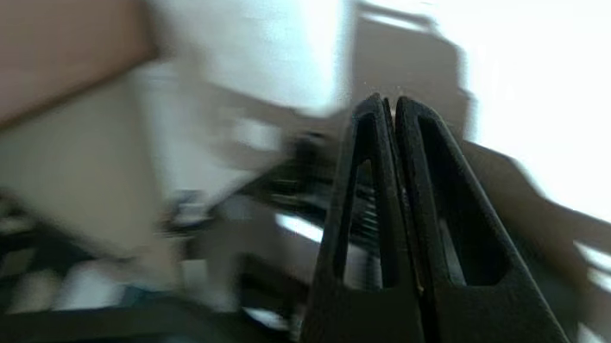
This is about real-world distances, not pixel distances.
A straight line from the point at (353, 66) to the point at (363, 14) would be 3.1 in long.
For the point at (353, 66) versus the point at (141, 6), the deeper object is the point at (141, 6).
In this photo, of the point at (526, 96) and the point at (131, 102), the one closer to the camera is the point at (526, 96).
